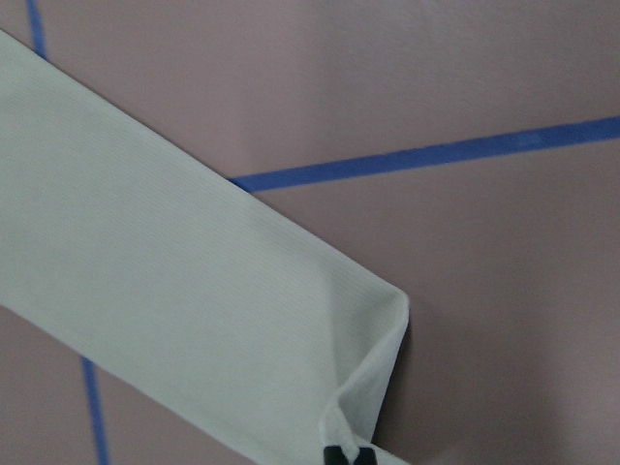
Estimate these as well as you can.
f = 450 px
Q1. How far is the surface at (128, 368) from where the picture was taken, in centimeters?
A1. 30.3 centimeters

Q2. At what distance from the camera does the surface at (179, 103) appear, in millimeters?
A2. 280 millimeters

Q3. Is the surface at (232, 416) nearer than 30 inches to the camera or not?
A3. Yes

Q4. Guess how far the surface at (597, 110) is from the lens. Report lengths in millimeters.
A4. 216 millimeters

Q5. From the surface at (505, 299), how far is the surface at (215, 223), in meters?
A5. 0.171 meters

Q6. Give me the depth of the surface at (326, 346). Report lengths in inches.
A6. 10.1 inches

